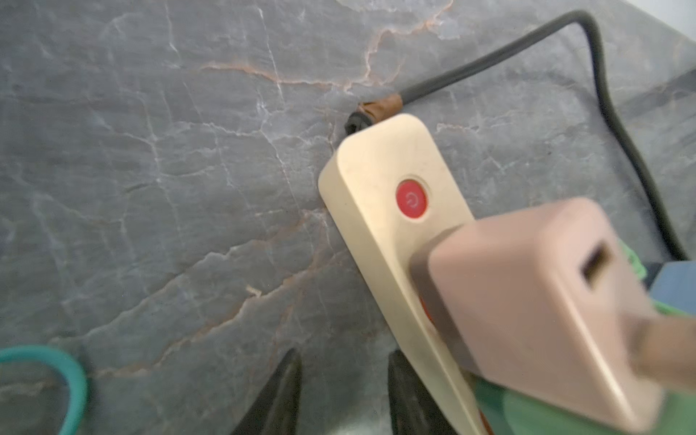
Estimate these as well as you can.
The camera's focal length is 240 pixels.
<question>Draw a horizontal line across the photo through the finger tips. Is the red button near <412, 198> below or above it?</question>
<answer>above</answer>
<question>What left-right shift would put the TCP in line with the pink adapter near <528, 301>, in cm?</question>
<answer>right by 4 cm</answer>
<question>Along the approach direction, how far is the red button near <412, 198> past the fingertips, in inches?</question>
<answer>1 in</answer>
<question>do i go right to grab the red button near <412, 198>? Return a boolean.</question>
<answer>true</answer>
